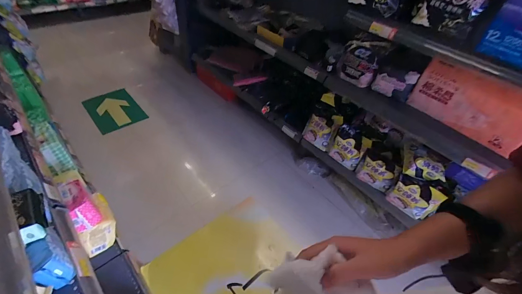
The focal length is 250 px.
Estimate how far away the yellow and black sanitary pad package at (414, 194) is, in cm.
105.4
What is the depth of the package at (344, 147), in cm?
123.4
